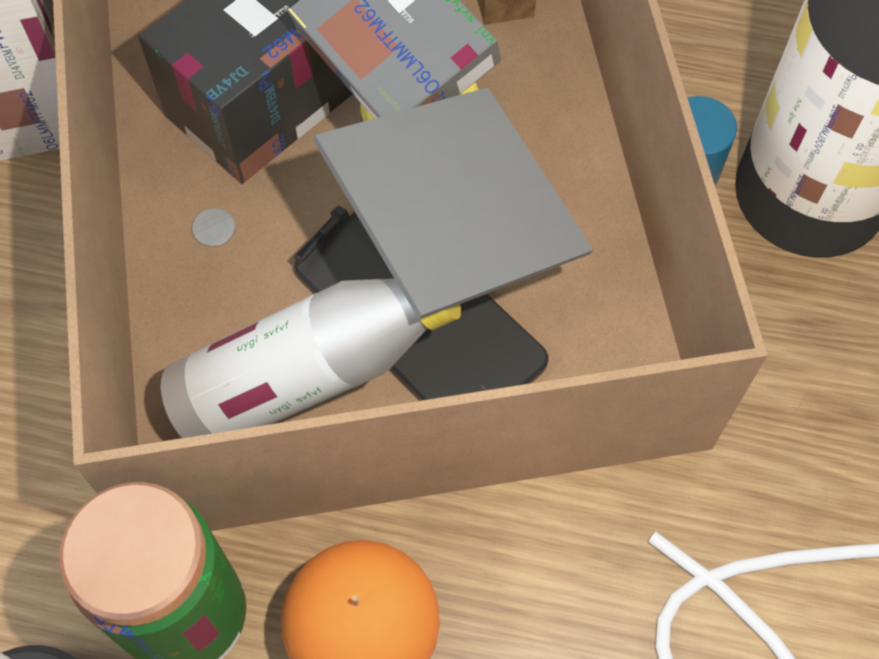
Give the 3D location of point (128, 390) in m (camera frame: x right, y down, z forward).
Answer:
(-0.161, 0.032, 0.638)

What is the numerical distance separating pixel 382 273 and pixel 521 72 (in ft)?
0.54

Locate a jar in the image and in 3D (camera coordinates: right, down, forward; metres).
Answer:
(152, 575), at (-0.115, 0.098, 0.492)

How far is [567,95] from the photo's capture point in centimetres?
73.7

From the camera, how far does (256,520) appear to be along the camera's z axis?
62.2 cm

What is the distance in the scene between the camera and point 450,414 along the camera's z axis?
0.53 meters

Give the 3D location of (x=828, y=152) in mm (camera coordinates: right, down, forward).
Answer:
(192, -88, 608)

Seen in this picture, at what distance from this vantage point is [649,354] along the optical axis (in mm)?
663

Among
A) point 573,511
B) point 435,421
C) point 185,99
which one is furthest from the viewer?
point 185,99

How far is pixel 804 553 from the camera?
2.010 ft

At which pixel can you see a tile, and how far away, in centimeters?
(452, 200), 58.6 centimeters

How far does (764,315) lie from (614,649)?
20.4cm

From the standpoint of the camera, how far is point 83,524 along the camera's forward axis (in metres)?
0.50

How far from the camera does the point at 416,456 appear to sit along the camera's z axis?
0.57m

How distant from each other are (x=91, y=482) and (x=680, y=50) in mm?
442

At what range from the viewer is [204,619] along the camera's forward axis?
1.736ft

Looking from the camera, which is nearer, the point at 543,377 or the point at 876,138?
the point at 876,138

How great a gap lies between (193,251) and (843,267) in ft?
1.20

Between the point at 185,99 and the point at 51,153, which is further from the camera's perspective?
the point at 51,153
